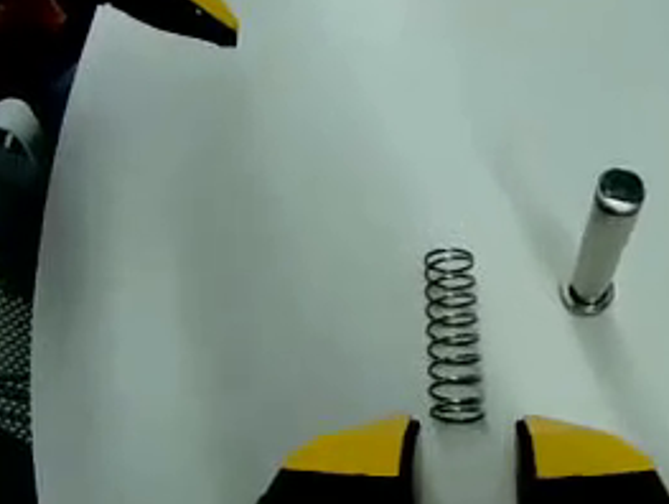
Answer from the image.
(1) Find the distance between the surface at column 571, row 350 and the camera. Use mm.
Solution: about 146 millimetres
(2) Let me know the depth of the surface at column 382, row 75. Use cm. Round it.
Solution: about 22 centimetres
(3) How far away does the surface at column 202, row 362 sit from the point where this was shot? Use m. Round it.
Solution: about 0.18 metres
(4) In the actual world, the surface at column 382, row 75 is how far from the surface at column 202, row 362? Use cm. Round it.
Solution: about 14 centimetres
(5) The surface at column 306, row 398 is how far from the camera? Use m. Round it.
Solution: about 0.16 metres
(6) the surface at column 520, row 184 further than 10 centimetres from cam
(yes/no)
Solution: yes
